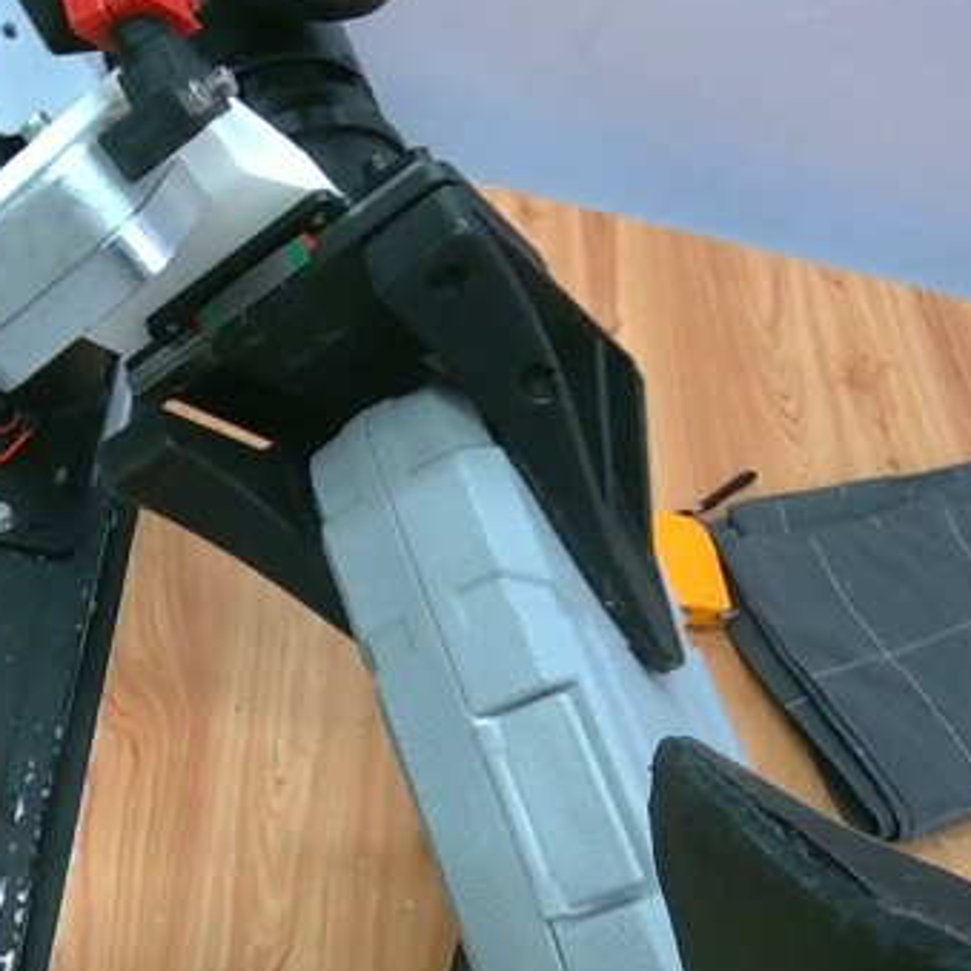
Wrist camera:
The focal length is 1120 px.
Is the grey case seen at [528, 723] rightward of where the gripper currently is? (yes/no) yes
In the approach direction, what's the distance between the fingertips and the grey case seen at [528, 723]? About 4.4 cm, forward only.
